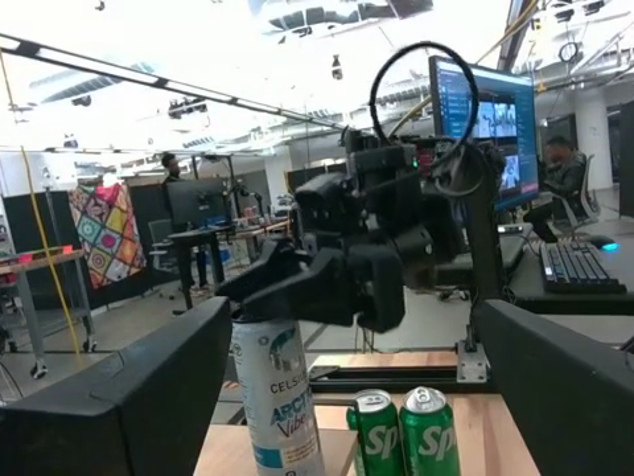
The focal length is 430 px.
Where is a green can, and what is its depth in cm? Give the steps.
Pixel: (429, 447)
Edge pixels: (402, 436), (453, 429)
Size in pixels = sqrt((453 - 402)^2 + (436 - 429)^2) = 51 px
Actual size: about 5.9 cm
Depth = focal length * actual size / size in pixels = 430 * 5.9 / 51 = 49.7 cm
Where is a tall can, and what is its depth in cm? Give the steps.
Pixel: (268, 352)
Edge pixels: (245, 405), (311, 393)
Size in pixels = sqrt((311 - 245)^2 + (405 - 393)^2) = 67 px
Actual size: about 5.6 cm
Depth = focal length * actual size / size in pixels = 430 * 5.6 / 67 = 35.9 cm
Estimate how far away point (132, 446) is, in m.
0.061
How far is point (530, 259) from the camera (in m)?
1.271
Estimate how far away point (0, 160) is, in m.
4.782
